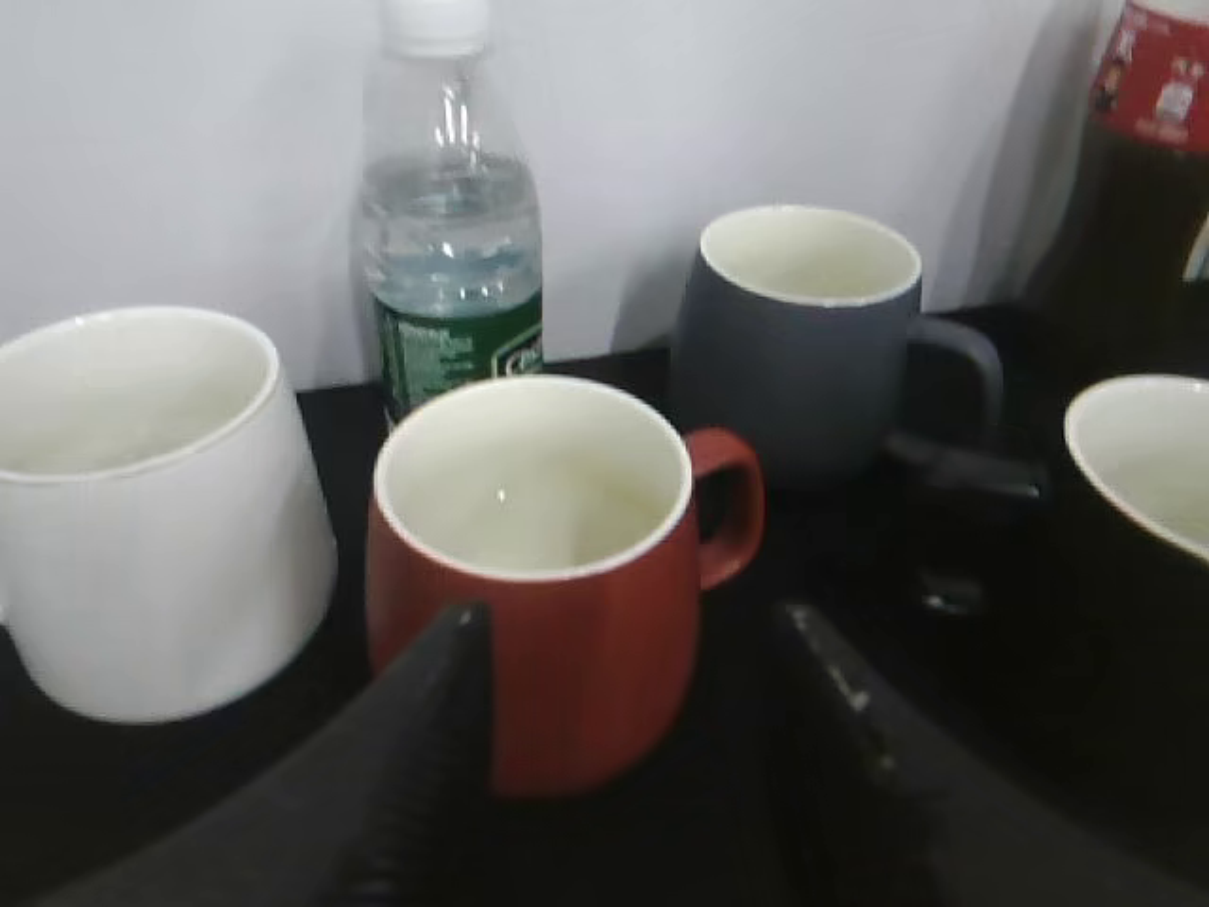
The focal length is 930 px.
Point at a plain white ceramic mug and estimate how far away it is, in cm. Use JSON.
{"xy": [152, 505], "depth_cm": 22.1}
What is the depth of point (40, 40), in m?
0.293
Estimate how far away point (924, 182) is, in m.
0.408
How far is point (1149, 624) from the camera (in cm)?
22.0
